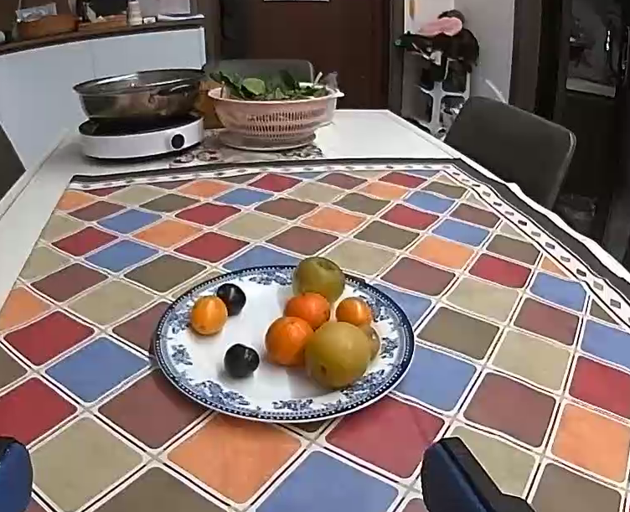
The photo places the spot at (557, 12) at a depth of 1.81 metres.
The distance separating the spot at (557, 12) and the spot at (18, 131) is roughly 2.30 metres.
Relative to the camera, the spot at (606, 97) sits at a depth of 2.09 metres.
